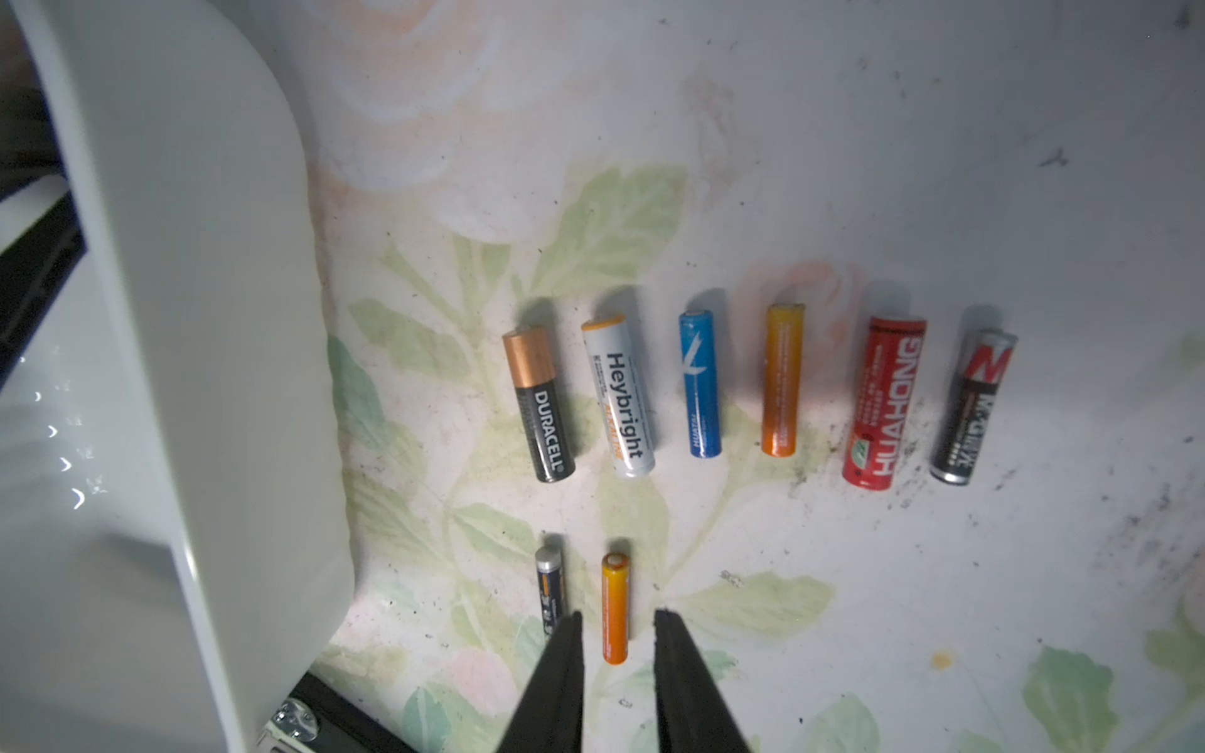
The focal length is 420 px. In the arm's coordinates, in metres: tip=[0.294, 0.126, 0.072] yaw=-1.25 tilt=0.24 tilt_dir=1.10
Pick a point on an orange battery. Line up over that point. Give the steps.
Orange battery: at (617, 606)
Going straight down, the gripper lands at: (635, 485)
Gap right in the picture ≈ -0.005 m
Gap up in the picture ≈ -0.045 m
Picture right, in the arm's axes = (cos(yaw), sin(yaw)) = (cos(-1.25), sin(-1.25)) = (0.315, -0.949)
Picture up, in the arm's axes = (-sin(yaw), cos(yaw)) = (0.949, 0.315)
Move = gap right × picture right + gap up × picture up = -0.005 × (0.315, -0.949) + (-0.045) × (0.949, 0.315) = (-0.044, -0.009) m
New position = tip + move = (0.294, 0.126) + (-0.044, -0.009) = (0.250, 0.117) m
Distance to move = √((-0.044)² + (-0.009)²) = 0.045 m
Lined up already (within 0.02 m)? 0.045 ≥ 0.02, so no
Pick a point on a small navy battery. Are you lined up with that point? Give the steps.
Small navy battery: at (550, 587)
Going straight down, the gripper lands at: (635, 485)
Gap right in the picture ≈ -0.031 m
Gap up in the picture ≈ -0.039 m
Picture right, in the arm's axes = (cos(yaw), sin(yaw)) = (cos(-1.25), sin(-1.25)) = (0.315, -0.949)
Picture up, in the arm's axes = (-sin(yaw), cos(yaw)) = (0.949, 0.315)
Move = gap right × picture right + gap up × picture up = -0.031 × (0.315, -0.949) + (-0.039) × (0.949, 0.315) = (-0.047, 0.017) m
New position = tip + move = (0.294, 0.126) + (-0.047, 0.017) = (0.247, 0.143) m
Distance to move = √((-0.047)² + 0.017²) = 0.050 m
Lined up (within 0.02 m)? 0.050 ≥ 0.02, so no
